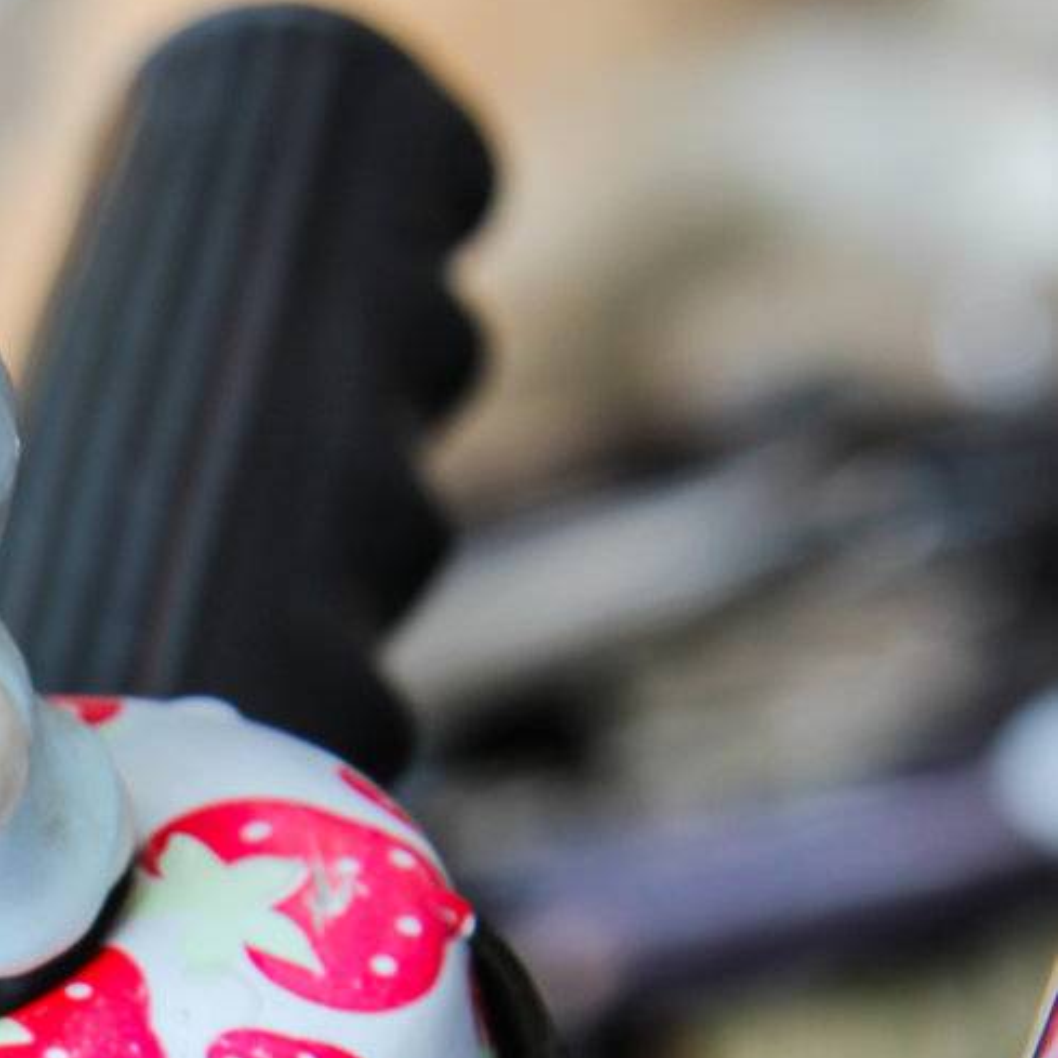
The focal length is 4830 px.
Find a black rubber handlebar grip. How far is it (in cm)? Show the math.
Position in the image: (254, 381)
Endpoints: (191, 693), (314, 14)
Size in pixels = √((314 - 191)² + (693 - 14)²) = 690 px
Physical size ≈ 4.6 cm
Distance from the camera = focal length · physical size / size in pixels = 4830 · 4.6 / 690 = 32.2 cm
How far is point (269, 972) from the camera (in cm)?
24.2
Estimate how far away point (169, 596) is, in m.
0.302
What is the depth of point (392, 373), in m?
0.323
